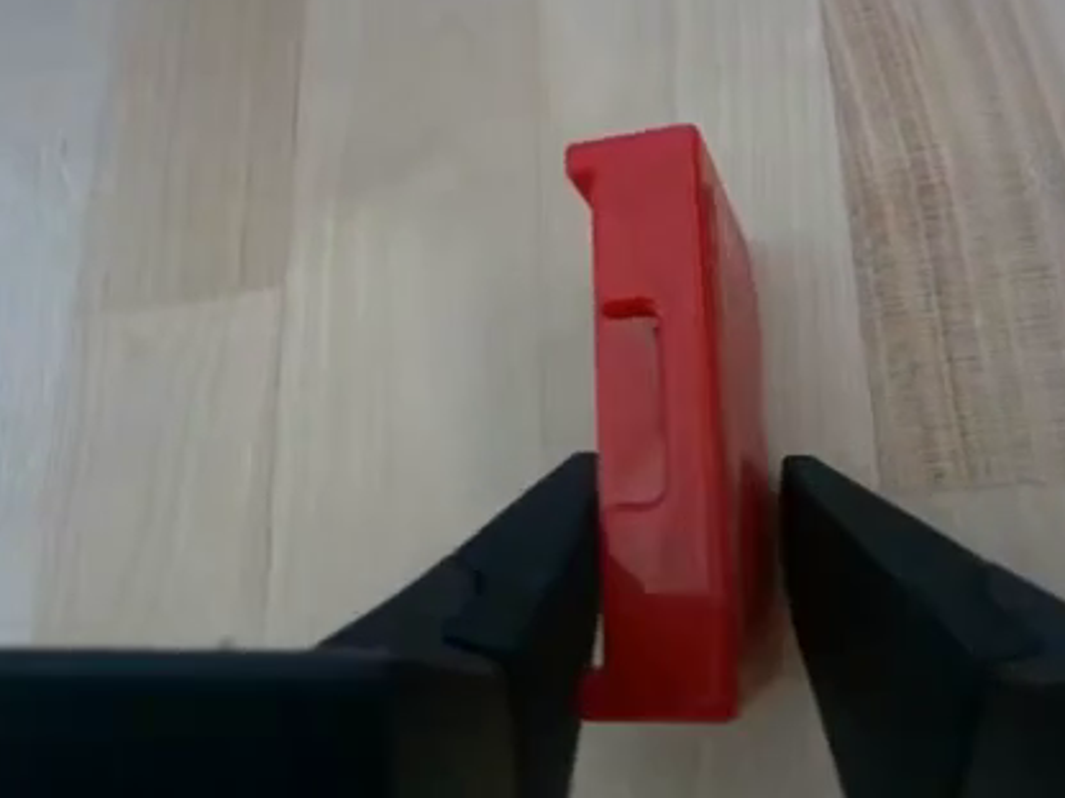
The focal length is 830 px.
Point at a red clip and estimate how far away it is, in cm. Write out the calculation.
Position in the image: (674, 303)
Edges: (661, 129), (678, 720)
Apparent span = sqrt((678 - 661)**2 + (720 - 129)**2) = 591 px
Physical span ~ 6.1 cm
Distance from the camera = focal length * physical span / apparent span = 830 * 6.1 / 591 = 8.6 cm
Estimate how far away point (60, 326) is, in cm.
15.5
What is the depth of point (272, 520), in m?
0.132
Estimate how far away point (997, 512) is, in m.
0.103
